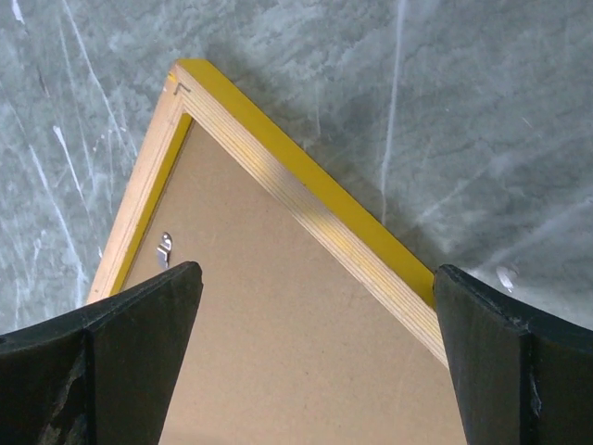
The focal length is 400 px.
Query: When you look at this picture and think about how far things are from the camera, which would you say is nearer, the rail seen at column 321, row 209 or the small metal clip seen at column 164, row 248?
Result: the rail
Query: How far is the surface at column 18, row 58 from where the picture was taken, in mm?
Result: 269 millimetres
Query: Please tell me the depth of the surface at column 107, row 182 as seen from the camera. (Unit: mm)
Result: 258 millimetres
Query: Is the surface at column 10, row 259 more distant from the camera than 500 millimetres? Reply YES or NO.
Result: NO
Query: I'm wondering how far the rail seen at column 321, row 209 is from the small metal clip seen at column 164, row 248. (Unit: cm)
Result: 12.1 centimetres
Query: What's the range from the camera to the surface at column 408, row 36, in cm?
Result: 13.8 centimetres
